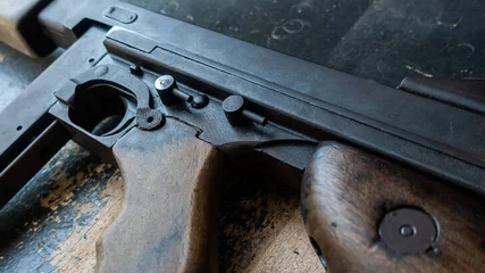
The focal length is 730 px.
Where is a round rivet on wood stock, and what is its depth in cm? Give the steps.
Position in the image: (408, 231)
Opposite edges: (378, 229), (436, 232)
Size in pixels = sqrt((436 - 378)**2 + (232 - 229)**2) = 58 px
Physical size ~ 2.4 cm
Distance = focal length * physical size / size in pixels = 730 * 2.4 / 58 = 30.2 cm
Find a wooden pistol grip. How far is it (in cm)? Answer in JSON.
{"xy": [159, 238], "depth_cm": 33.9}
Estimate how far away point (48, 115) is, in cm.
42.0
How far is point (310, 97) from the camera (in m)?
0.344
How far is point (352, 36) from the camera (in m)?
0.450
